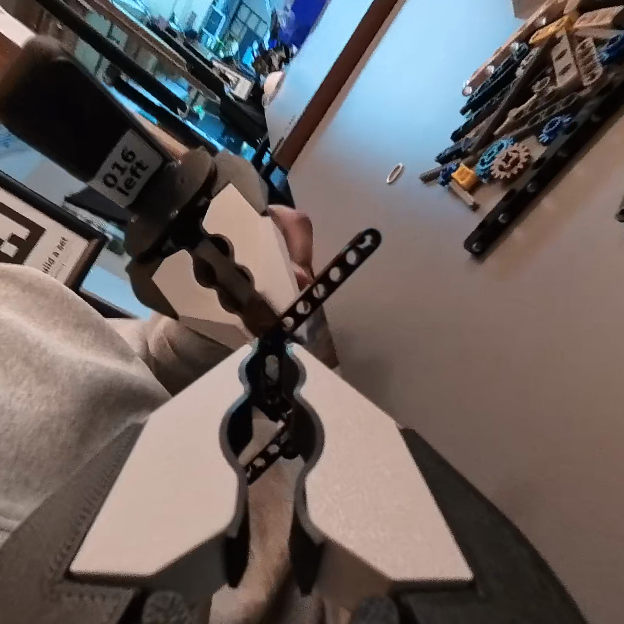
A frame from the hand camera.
Please identify which of the surface at (249, 614) and the surface at (440, 513) is nearest the camera. Answer: the surface at (440, 513)
Please identify which of the surface at (214, 126) and the surface at (93, 113) is nearest the camera. Answer: the surface at (93, 113)
Please identify which of the surface at (208, 62) and the surface at (291, 192) is nearest the camera. Answer: the surface at (291, 192)
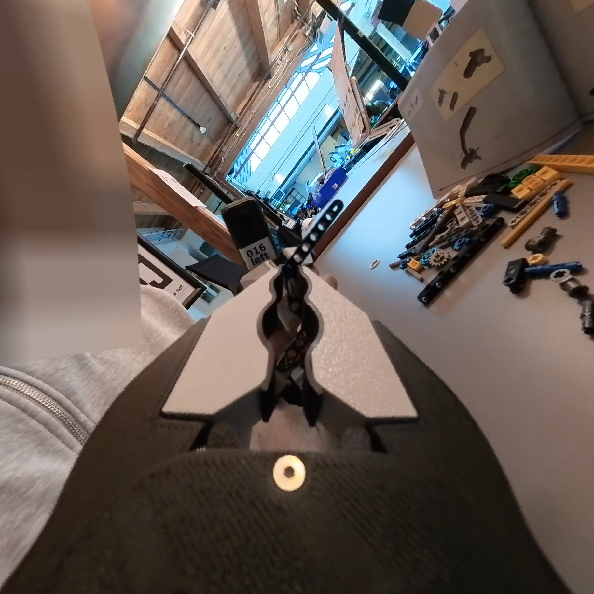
Please identify which of the surface at (256, 3) and the surface at (258, 293) is nearest the camera. Answer: the surface at (258, 293)
Please identify which of the surface at (359, 404) and the surface at (593, 389) is nearest the camera. Answer: the surface at (359, 404)
Please identify which of the surface at (399, 156) and the surface at (59, 406) is nearest the camera. Answer: the surface at (59, 406)
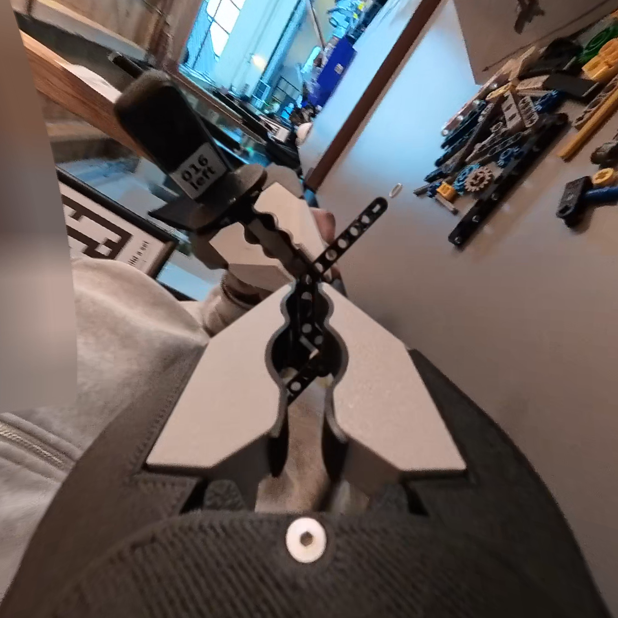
Please identify which of the surface at (270, 352) and the surface at (325, 509) is nearest the camera. Answer: the surface at (270, 352)
Please identify which of the surface at (227, 423) and the surface at (322, 466) is nearest the camera. Answer: the surface at (227, 423)
Please identify which of the surface at (72, 21) and the surface at (106, 10) is nearest the camera. Answer: the surface at (72, 21)
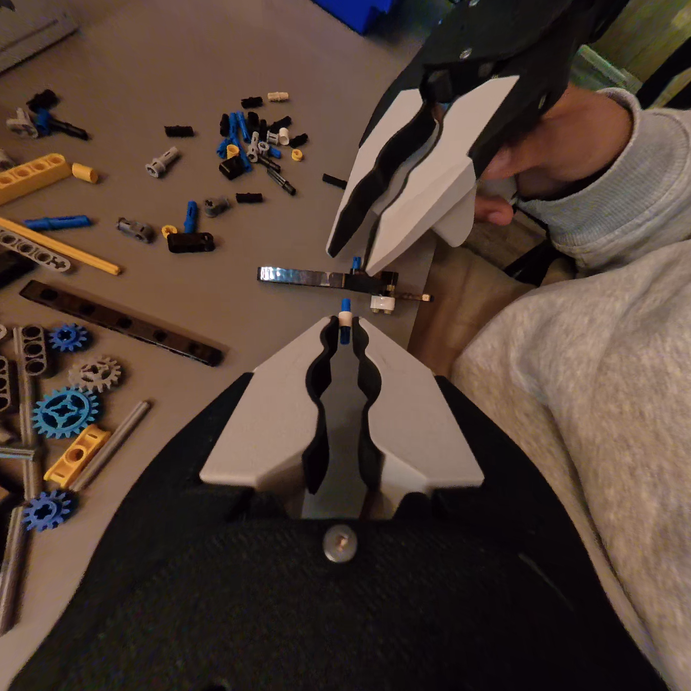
Please identify which of the surface at (297, 103) and the surface at (466, 164) is nearest the camera. Answer: the surface at (466, 164)
Please identify which of the surface at (339, 84) and the surface at (666, 321) is nearest the camera. Answer: the surface at (666, 321)
Please identify which of the surface at (316, 168) and the surface at (267, 530) is nearest the camera. Answer: the surface at (267, 530)
